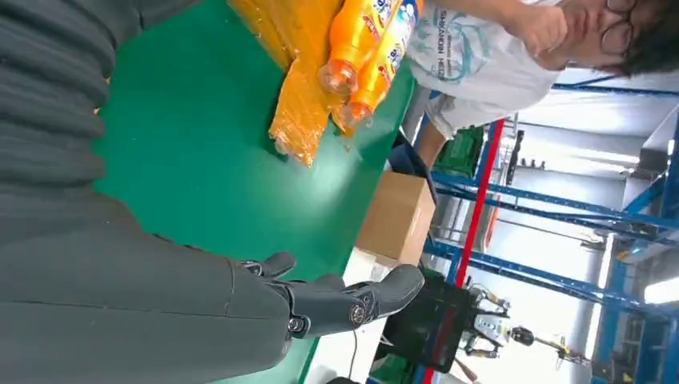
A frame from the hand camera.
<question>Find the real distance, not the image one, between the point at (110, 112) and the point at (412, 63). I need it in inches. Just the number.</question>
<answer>31.3</answer>
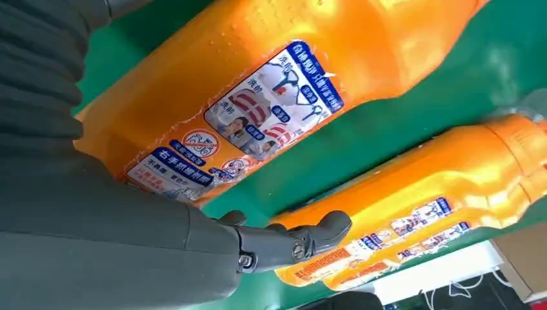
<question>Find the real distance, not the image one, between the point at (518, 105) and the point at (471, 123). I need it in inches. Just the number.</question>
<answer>1.6</answer>
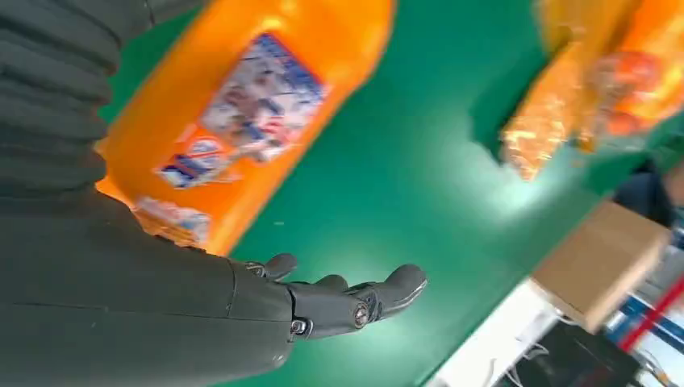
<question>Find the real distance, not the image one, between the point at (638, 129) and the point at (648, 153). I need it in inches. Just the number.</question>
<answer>12.1</answer>
